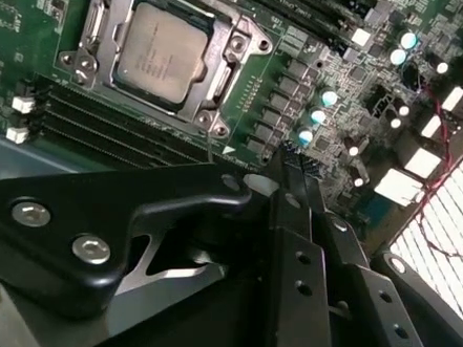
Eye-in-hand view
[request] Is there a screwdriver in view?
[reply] No, there's no screwdriver in view.
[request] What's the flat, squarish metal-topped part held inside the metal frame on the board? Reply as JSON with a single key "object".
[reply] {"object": "cpu"}
[request] how wide the square silver-grey cpu at x=162, y=52 is? Roughly is fine. Reply in plain English.
[reply] Best guess: 0.04 m.
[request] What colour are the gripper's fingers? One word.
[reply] Black
